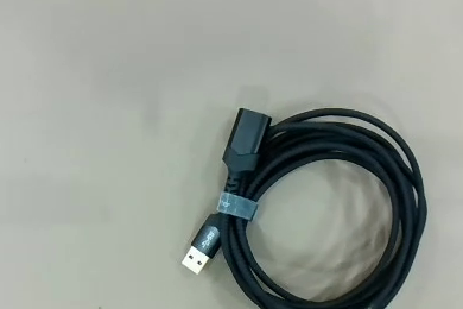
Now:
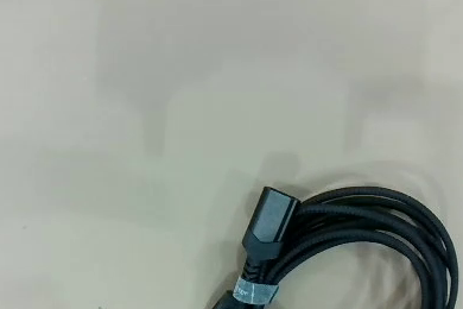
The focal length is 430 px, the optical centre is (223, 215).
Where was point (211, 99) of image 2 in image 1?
[191, 41]
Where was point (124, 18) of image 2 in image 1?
out of view
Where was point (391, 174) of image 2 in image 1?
[351, 101]
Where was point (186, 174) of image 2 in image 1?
[171, 106]
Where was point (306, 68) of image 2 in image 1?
[269, 14]
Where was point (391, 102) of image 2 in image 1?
[344, 41]
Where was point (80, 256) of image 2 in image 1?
[73, 189]
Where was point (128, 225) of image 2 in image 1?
[119, 156]
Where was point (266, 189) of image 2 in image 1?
[241, 110]
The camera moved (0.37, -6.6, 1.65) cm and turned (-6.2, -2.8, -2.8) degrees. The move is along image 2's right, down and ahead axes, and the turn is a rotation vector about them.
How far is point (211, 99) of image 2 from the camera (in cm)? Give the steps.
Match in image 1: (191, 41)
Lens distortion: too large to triangulate
Depth by eye ≈ 19.8 cm
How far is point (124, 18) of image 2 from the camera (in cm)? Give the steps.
Match in image 1: out of view, so can't triangulate
Depth by eye ≈ 18.6 cm
